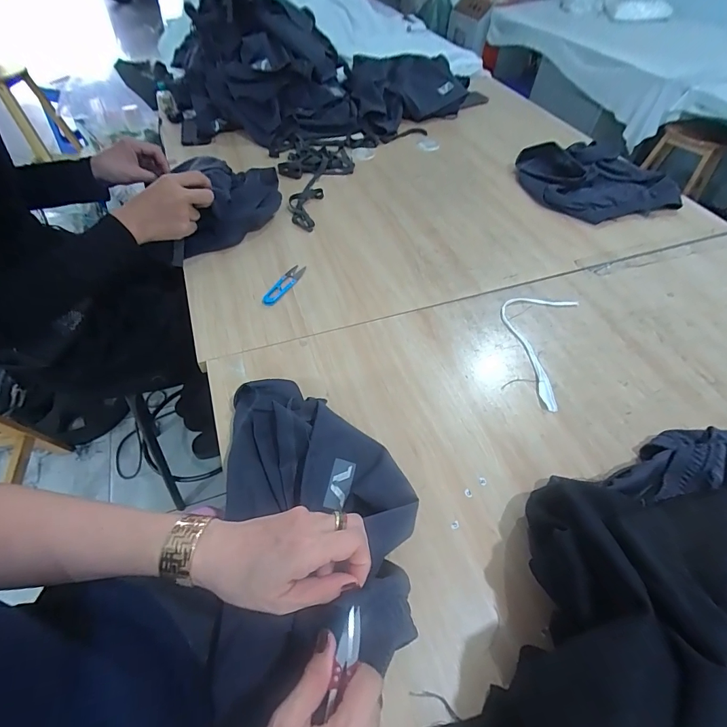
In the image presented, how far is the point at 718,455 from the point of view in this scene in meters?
0.449

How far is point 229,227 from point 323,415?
46.3 cm

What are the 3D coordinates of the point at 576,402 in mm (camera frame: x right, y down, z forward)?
(319, 59, 580)

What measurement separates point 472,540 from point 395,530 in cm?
12.6

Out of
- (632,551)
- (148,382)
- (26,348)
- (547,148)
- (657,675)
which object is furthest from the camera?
(547,148)

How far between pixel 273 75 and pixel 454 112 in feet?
1.864

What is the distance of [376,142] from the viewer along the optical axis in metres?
1.067

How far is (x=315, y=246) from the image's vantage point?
77.9 centimetres

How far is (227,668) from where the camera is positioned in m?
0.333

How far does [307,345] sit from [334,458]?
222mm

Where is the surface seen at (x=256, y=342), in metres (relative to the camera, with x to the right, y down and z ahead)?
(-0.171, -0.034, 0.623)

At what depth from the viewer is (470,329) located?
2.166 ft

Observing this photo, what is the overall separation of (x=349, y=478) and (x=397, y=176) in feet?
2.515

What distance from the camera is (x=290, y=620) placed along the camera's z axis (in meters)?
0.332

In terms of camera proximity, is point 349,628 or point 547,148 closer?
point 349,628

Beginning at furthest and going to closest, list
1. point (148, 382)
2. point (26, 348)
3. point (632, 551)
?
point (148, 382), point (26, 348), point (632, 551)

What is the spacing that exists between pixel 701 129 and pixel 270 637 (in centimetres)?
225.6

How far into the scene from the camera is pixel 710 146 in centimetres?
149.0

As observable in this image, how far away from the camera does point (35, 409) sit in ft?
4.319

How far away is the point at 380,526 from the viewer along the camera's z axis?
38.5cm

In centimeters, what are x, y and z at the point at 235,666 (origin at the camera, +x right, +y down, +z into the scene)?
(-11.0, 26.0, 33.1)

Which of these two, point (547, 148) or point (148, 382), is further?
point (547, 148)

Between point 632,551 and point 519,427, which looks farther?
point 519,427
